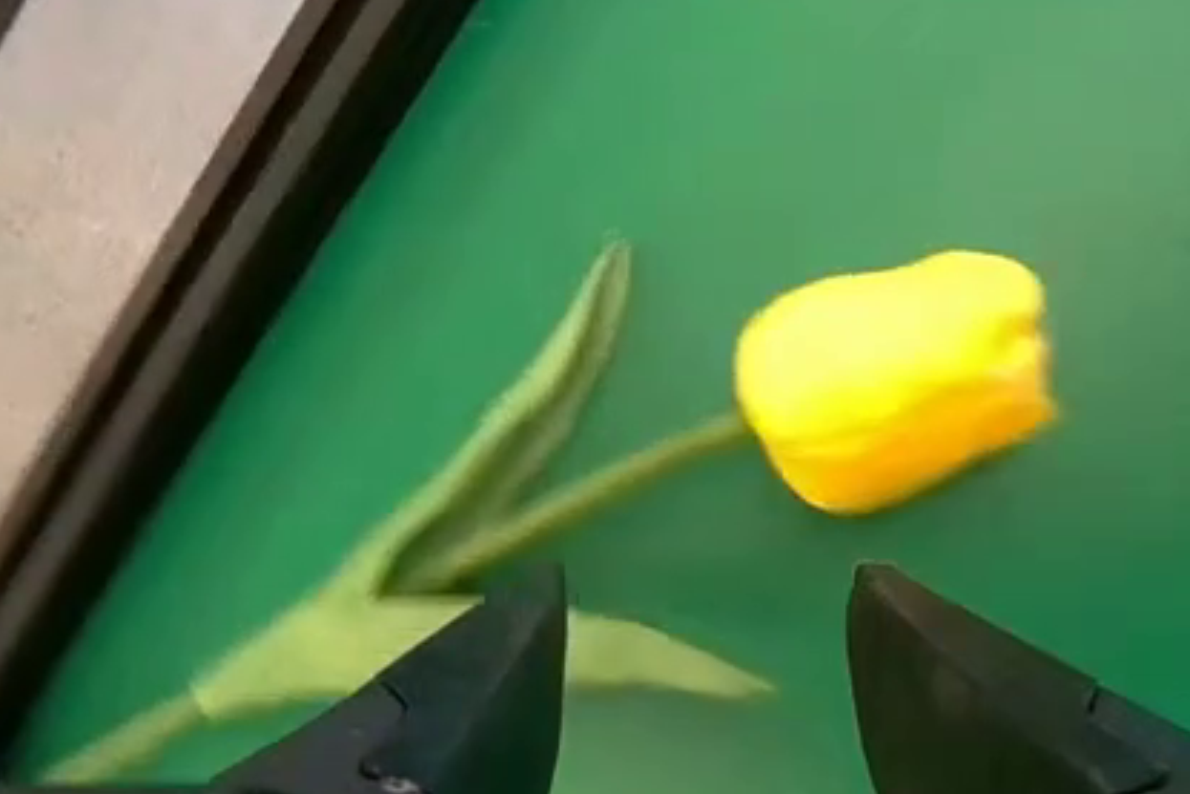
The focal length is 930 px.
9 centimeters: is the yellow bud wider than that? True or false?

false

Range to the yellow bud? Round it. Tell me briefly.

I'd say 14 centimeters.

